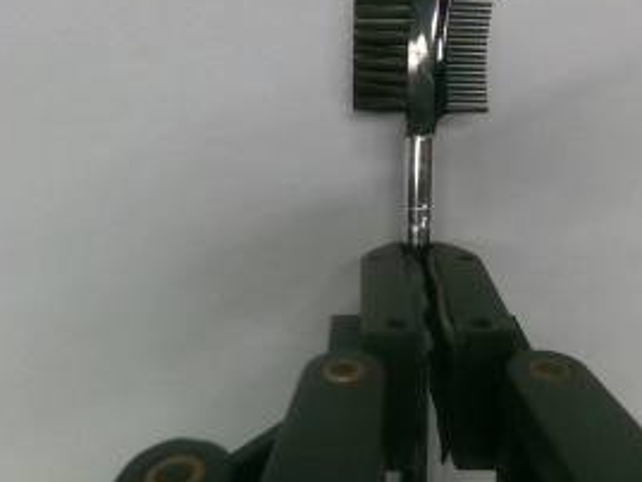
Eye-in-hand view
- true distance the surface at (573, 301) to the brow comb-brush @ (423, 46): 0.065 metres
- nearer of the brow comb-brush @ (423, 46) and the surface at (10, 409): the brow comb-brush @ (423, 46)
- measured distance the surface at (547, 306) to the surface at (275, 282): 0.059 metres
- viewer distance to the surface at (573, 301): 0.109 metres
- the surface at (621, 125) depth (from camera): 0.104 metres
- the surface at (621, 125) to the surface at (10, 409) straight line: 0.140 metres
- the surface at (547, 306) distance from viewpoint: 0.110 metres
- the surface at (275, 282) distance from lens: 0.108 metres
